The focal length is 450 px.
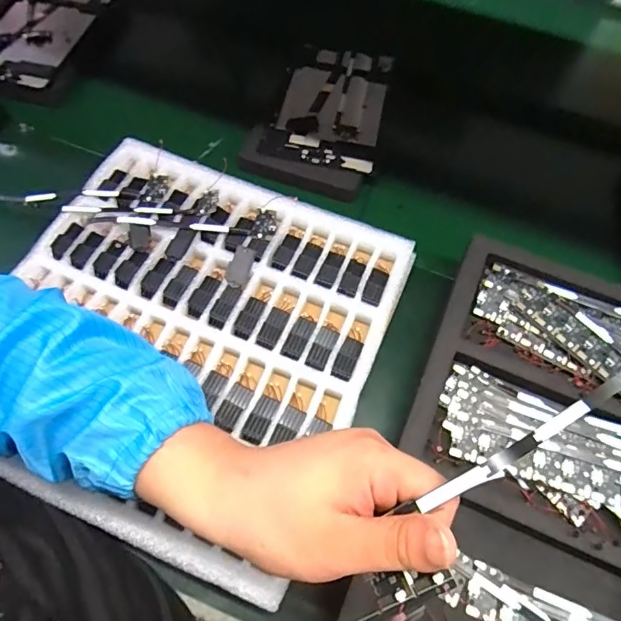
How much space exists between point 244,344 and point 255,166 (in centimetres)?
26.5

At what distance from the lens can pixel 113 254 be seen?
44.2 centimetres

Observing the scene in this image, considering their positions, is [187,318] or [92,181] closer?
[187,318]

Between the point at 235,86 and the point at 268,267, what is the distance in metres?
0.790

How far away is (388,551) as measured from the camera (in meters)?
0.201

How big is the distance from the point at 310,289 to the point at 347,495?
0.806ft

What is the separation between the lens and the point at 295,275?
1.463 feet

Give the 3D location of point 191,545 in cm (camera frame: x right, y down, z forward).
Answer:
(-8.7, 17.2, 33.4)

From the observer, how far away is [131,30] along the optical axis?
2.457 feet

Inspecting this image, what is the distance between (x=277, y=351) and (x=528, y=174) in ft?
2.218

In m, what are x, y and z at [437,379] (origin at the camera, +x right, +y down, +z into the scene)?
(0.112, 0.061, 0.401)

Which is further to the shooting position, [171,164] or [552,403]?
[171,164]

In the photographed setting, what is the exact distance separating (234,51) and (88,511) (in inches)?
37.06

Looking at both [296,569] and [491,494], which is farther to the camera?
[491,494]

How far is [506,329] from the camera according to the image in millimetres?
435

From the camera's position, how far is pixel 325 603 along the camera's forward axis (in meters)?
0.372

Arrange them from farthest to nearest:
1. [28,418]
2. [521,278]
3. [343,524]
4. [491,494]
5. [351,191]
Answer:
[351,191]
[521,278]
[491,494]
[28,418]
[343,524]

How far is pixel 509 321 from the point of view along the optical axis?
435 mm

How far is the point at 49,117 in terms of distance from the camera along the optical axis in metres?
0.636

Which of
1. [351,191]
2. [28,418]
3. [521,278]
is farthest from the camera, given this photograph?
[351,191]

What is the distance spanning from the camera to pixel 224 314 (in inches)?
16.59

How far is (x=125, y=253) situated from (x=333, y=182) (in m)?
0.258

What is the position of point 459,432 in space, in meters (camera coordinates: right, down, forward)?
(0.125, 0.102, 0.381)
